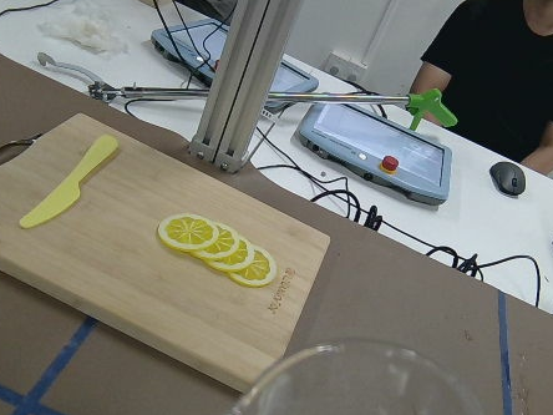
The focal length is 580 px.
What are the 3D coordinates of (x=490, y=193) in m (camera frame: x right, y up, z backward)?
(0.440, 0.028, -1.171)

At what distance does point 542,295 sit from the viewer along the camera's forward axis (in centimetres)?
94.7

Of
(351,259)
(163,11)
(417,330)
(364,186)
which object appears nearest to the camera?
(417,330)

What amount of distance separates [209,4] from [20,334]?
1.222 meters

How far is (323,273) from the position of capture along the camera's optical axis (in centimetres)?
63.8

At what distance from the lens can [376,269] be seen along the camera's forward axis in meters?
0.677

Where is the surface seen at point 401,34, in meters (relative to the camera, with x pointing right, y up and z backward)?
(0.537, 0.743, -2.463)

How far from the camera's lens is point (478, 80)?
1547 millimetres

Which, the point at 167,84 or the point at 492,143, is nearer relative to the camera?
the point at 167,84

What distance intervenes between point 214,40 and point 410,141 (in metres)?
0.452

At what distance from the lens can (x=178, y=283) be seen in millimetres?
532

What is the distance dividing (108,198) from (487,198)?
82.0cm

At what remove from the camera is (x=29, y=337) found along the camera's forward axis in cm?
46.1

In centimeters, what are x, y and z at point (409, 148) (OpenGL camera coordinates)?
(26.3, 11.6, -113.1)

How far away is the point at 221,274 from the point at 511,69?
4.074ft

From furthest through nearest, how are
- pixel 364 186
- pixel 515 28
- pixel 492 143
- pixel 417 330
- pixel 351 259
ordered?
pixel 492 143, pixel 515 28, pixel 364 186, pixel 351 259, pixel 417 330

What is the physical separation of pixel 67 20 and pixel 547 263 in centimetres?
97.9

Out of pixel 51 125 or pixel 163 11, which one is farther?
pixel 163 11

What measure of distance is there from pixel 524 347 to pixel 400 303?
0.162 metres

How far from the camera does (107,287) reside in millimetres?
503

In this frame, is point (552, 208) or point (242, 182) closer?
point (242, 182)

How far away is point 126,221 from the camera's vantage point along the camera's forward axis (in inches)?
22.53

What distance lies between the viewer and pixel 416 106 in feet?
3.894
